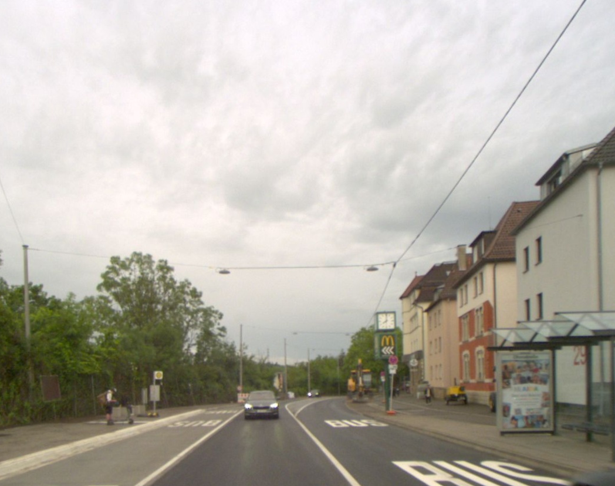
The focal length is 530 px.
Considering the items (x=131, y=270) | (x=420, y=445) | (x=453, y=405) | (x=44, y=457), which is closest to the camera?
(x=44, y=457)

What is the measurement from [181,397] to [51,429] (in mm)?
26807

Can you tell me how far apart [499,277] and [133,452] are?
3091 cm

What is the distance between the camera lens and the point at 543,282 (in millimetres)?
29060

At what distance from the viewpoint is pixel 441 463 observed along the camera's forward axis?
10725mm

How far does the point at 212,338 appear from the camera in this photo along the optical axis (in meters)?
57.3

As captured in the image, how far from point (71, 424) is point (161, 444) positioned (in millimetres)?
8874

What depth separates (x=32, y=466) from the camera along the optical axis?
998 cm

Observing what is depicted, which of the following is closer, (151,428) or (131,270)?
(151,428)

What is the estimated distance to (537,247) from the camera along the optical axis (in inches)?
1194

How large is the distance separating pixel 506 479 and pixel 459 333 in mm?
46711

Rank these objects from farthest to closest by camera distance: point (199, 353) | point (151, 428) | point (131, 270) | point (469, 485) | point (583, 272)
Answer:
1. point (199, 353)
2. point (131, 270)
3. point (583, 272)
4. point (151, 428)
5. point (469, 485)

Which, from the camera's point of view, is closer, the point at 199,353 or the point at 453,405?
the point at 453,405

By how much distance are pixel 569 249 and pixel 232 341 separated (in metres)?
48.7

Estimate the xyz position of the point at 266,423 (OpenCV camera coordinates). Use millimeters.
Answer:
(-1934, 8247, 23820)

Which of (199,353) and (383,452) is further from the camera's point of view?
(199,353)

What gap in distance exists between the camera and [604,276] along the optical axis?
76.1 feet

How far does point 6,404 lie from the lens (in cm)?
1959

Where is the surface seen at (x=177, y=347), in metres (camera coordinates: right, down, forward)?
(-11.11, 8.50, 43.73)

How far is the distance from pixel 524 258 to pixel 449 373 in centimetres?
2395

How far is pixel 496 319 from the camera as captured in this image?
37765 mm

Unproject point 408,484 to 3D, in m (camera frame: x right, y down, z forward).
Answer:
(1.67, 3.92, 8.42)

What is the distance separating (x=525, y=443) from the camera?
43.1 ft
